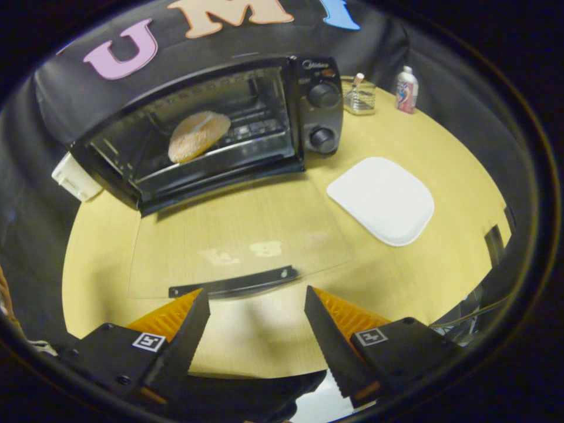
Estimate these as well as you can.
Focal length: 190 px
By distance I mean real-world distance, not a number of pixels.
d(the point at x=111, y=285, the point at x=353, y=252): 36.7 centimeters.
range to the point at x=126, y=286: 19.6 centimeters.
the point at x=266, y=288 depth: 19.3 centimeters.
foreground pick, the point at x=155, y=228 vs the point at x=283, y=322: The point at x=283, y=322.
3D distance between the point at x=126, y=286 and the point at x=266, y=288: 21.6 centimeters.
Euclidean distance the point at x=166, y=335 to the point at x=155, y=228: 23.7 centimeters.
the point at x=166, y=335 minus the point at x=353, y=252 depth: -14.7 centimeters.
